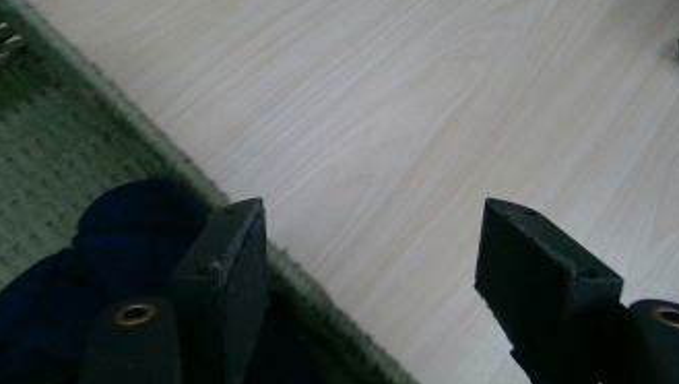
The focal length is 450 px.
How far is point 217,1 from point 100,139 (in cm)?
13.8

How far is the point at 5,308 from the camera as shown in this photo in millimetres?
215

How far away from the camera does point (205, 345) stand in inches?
2.88

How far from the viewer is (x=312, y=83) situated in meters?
0.316

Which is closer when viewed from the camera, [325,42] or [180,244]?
[180,244]

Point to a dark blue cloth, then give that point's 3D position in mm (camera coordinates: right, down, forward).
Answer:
(114,257), at (-113, 33, 223)

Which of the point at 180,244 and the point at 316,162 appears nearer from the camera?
the point at 180,244

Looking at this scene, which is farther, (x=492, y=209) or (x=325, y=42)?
(x=325, y=42)

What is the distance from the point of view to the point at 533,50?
1.144 ft

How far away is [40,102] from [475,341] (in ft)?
1.013

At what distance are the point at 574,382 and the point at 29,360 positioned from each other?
225 mm

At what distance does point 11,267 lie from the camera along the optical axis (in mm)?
243

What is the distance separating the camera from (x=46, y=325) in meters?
0.208

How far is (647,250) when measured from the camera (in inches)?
11.43

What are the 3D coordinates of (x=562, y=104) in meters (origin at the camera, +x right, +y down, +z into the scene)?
(0.163, -0.064, 0.331)

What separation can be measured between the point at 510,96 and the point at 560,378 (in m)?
0.287

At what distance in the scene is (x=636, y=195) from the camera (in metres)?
0.306

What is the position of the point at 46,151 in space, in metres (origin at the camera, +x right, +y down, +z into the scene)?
(-0.181, -0.025, 0.273)
